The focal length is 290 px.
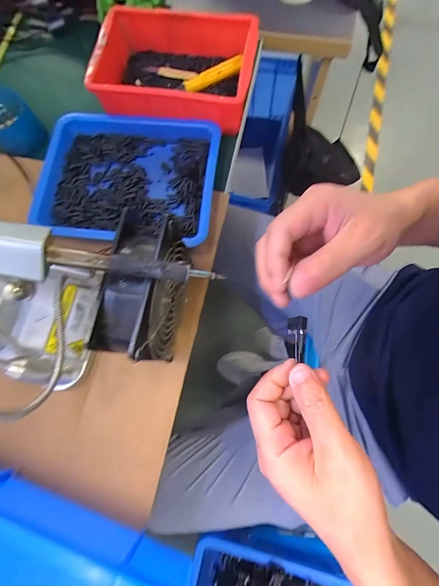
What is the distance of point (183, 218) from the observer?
349 millimetres

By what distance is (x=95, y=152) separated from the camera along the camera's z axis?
38.1 centimetres

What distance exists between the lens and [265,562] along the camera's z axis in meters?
0.436

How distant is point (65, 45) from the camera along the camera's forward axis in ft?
1.473

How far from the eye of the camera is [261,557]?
44.0 cm

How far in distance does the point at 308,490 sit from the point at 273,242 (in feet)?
0.544

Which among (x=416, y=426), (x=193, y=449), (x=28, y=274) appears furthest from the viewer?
(x=193, y=449)

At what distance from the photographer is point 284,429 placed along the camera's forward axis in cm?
20.9

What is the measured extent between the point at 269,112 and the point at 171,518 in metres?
1.327

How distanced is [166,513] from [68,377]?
257 millimetres

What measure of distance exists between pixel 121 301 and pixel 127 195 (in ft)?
0.637

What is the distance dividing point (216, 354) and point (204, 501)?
594 mm

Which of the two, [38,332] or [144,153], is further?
[144,153]

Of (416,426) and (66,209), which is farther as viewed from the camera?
(66,209)

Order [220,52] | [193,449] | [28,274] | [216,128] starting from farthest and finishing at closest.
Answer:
[193,449] > [220,52] > [216,128] > [28,274]

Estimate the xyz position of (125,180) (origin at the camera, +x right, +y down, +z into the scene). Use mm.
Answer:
(-122, -145, 369)

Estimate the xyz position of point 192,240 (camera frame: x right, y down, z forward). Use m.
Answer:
(-0.030, -0.059, 0.324)

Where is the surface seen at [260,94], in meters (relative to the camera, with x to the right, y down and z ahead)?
(0.152, -0.735, 1.062)

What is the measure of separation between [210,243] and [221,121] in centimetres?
15.4

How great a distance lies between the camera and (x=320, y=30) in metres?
0.468

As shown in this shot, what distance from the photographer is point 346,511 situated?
0.578ft

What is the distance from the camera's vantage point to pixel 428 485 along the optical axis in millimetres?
314
